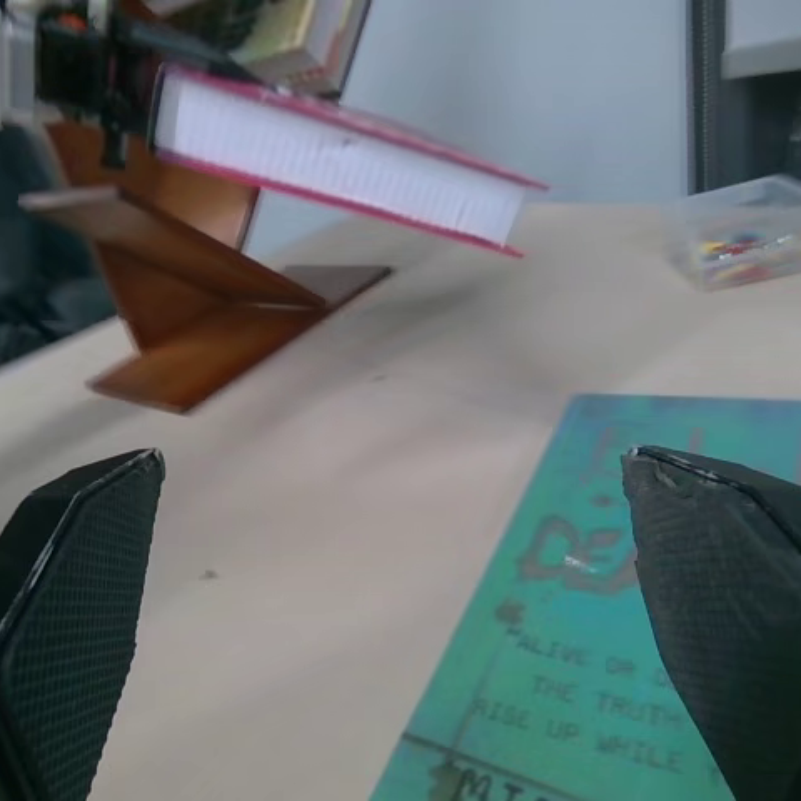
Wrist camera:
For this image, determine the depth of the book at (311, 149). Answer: 30 centimetres
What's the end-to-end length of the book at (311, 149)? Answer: 18 centimetres
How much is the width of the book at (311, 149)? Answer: 4 centimetres
